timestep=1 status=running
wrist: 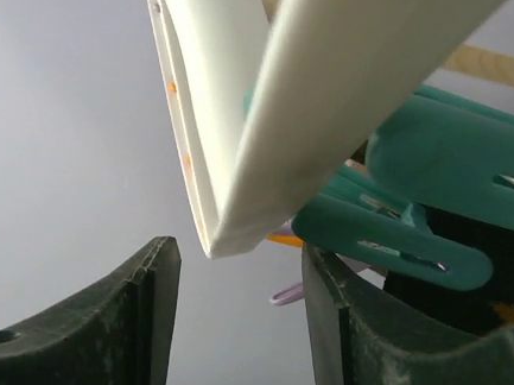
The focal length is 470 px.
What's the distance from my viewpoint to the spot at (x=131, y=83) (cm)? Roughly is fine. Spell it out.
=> Sixty centimetres
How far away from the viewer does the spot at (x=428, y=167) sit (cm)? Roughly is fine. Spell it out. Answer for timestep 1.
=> Eleven centimetres
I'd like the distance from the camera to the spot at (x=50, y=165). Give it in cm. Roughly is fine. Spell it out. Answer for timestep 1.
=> Sixty-two centimetres
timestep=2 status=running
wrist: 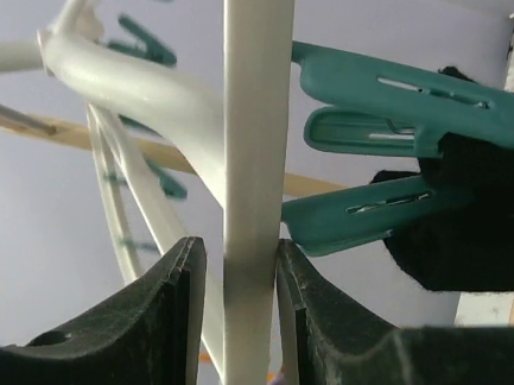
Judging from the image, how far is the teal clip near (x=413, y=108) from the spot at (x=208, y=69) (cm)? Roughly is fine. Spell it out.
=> Fifty-nine centimetres
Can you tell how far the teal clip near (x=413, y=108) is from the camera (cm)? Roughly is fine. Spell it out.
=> Fifteen centimetres
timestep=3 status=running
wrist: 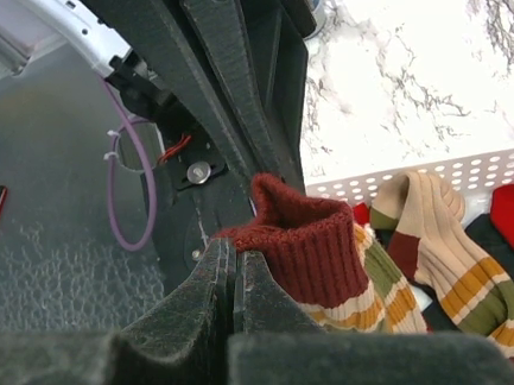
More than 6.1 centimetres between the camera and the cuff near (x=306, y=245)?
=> Yep
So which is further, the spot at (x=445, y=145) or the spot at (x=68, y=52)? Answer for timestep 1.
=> The spot at (x=68, y=52)
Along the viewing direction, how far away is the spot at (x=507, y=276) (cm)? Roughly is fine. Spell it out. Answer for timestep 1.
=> Fourteen centimetres
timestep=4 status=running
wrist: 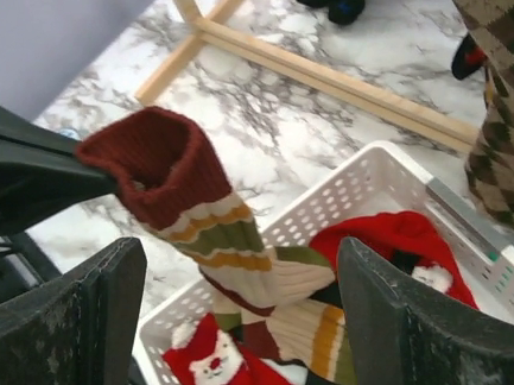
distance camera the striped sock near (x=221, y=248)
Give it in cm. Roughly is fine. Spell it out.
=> Twenty-five centimetres
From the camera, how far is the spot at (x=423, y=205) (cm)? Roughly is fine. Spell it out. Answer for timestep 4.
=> Forty-two centimetres
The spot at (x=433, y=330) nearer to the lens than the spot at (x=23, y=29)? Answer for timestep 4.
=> Yep
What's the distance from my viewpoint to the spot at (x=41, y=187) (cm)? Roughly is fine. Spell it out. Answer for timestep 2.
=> Sixty-eight centimetres
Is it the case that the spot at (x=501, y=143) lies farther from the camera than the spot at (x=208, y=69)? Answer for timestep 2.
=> Nope
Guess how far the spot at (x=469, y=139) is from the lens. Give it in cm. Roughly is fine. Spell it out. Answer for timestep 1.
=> Eleven centimetres
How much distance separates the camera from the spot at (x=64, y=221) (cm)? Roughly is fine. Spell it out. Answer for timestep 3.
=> Sixty-one centimetres
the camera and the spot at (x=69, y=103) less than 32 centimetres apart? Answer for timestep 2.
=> Nope
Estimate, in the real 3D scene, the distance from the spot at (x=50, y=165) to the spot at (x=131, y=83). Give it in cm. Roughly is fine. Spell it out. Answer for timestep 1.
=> Sixteen centimetres
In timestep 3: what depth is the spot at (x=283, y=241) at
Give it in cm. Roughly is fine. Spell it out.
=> Thirteen centimetres
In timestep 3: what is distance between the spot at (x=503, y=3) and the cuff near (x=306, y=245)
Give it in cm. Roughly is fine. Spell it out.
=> Fifty-three centimetres
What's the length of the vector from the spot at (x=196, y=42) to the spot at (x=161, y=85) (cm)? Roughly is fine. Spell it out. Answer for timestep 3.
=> Thirty-five centimetres
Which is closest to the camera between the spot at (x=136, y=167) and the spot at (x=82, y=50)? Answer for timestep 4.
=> The spot at (x=136, y=167)
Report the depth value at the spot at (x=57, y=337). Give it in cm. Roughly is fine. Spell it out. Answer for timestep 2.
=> Seven centimetres
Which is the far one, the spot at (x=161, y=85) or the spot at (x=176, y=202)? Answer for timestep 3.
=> The spot at (x=176, y=202)
